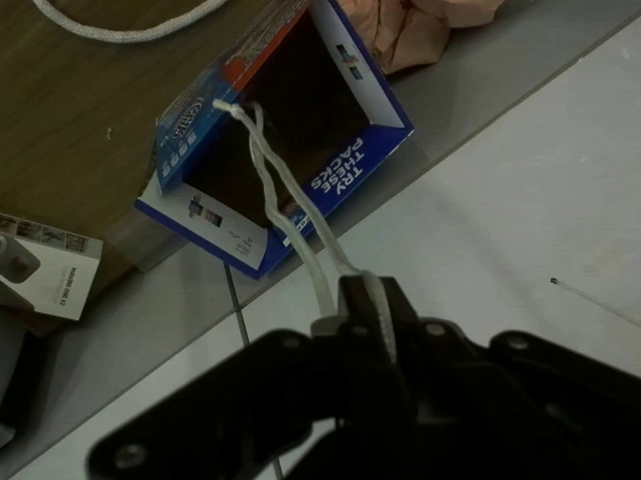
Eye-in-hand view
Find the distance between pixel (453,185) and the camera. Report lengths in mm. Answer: 510 mm
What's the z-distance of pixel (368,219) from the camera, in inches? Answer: 21.6 in
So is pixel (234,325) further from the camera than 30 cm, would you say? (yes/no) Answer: Yes
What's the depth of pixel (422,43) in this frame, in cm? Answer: 69.5 cm
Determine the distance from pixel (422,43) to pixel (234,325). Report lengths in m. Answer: 0.464 m
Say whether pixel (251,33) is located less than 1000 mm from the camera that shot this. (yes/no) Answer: Yes
